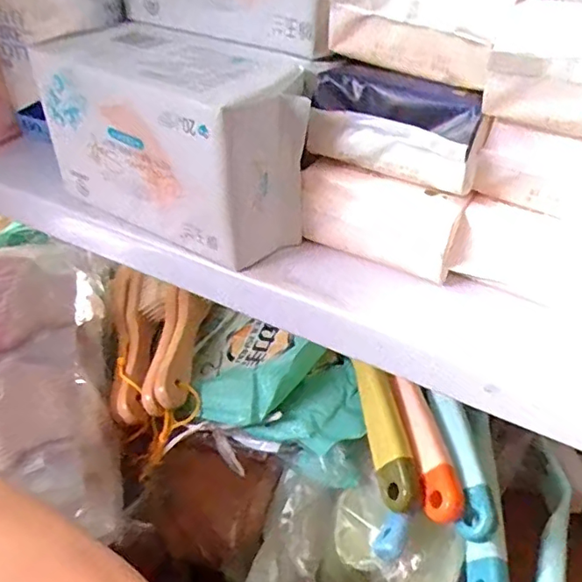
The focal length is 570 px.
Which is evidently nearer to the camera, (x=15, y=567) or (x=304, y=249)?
(x=15, y=567)

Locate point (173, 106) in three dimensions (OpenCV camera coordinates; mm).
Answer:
(-59, -92, 283)

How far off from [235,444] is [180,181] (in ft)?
0.824

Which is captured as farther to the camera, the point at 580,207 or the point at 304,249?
the point at 304,249

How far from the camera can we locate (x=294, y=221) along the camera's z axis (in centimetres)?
33.0

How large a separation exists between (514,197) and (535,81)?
6.7 centimetres

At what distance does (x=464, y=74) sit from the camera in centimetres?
27.4

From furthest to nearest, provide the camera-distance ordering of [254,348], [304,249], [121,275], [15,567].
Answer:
[121,275]
[254,348]
[304,249]
[15,567]

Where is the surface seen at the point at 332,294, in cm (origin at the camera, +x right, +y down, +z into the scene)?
(2.3, 0.2, 31.4)

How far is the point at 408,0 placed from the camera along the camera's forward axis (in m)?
0.272

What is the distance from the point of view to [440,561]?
0.364m

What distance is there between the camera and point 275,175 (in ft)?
0.997

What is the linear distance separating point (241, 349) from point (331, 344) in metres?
0.200

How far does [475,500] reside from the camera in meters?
0.358

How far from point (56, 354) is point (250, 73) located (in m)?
0.285

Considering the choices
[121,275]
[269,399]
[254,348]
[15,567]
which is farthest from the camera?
[121,275]

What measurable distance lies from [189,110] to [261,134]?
1.47 inches

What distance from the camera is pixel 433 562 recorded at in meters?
0.364

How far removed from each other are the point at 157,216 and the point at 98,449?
21.1cm

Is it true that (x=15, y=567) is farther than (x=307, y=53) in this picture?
No

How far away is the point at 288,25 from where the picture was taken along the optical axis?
31.1 cm

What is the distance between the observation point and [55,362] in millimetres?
456

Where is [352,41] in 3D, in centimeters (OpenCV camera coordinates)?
(3.2, -13.1, 29.8)
